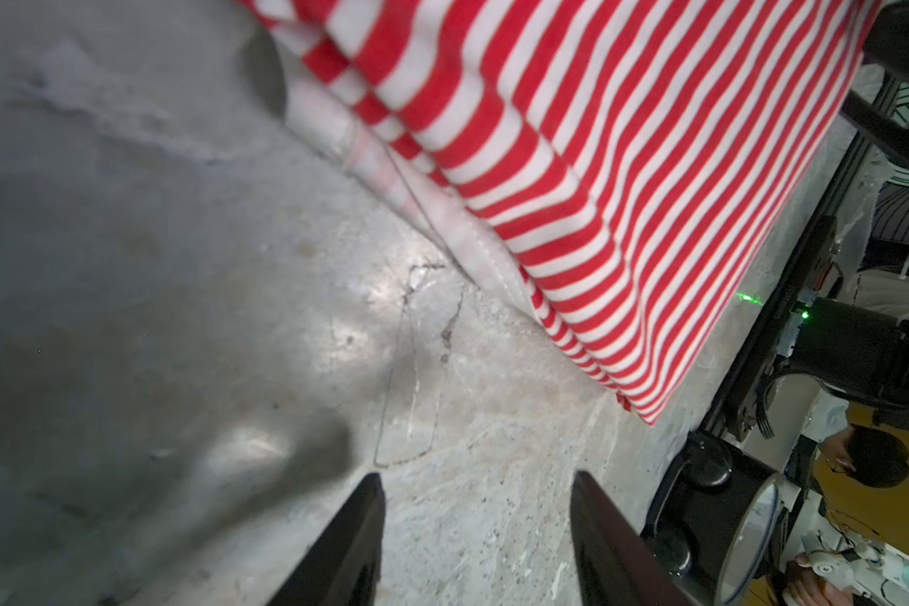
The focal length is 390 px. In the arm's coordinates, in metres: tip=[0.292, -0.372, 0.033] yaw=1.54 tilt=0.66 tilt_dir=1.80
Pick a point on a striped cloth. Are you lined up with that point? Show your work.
Striped cloth: pixel (604, 68)
Where the gripper would land if lowered straight down: (418, 424)
Error right in the image ≈ 0.046 m
Error up in the image ≈ 0.091 m
Image right, in the arm's axes = (cos(yaw), sin(yaw)) = (cos(1.54), sin(1.54)) = (0.031, 1.000)
Image up, in the arm's axes = (-sin(yaw), cos(yaw)) = (-1.000, 0.031)
Move = error right · image right + error up · image up = 0.046 · (0.031, 1.000) + 0.091 · (-1.000, 0.031) = (-0.090, 0.049) m
New position = tip + move = (0.292, -0.372) + (-0.090, 0.049) = (0.202, -0.323) m
Length of the move = √((-0.090)² + 0.049²) = 0.102 m
Lined up (within 0.02 m)? 0.102 ≥ 0.02, so no
